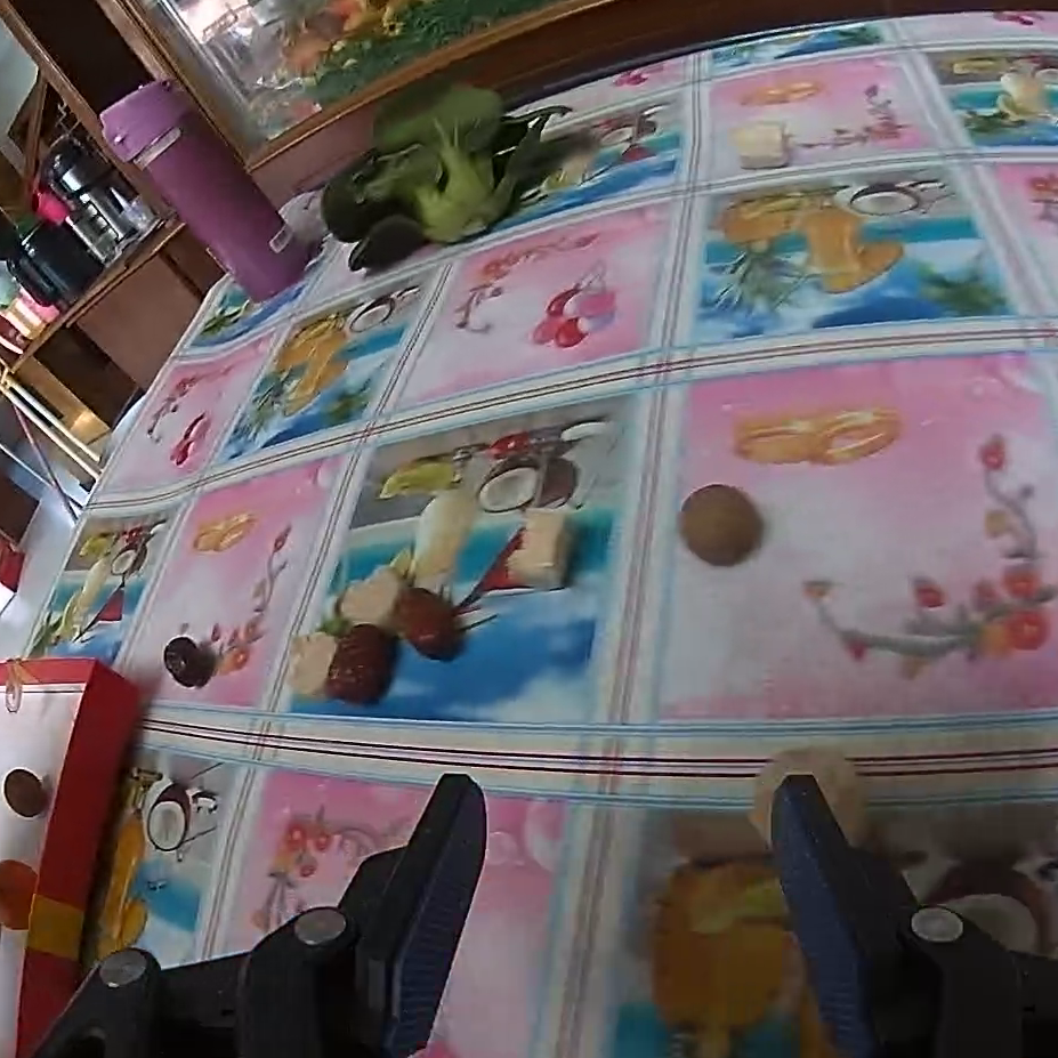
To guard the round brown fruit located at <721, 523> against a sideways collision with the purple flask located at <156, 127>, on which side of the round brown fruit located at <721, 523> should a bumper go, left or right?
left

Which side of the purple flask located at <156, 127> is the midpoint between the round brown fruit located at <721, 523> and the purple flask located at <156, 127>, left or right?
right

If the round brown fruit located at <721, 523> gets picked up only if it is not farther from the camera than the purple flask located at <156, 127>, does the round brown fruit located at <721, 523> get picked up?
yes

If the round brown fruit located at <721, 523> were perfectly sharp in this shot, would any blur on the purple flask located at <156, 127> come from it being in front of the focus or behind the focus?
behind the focus

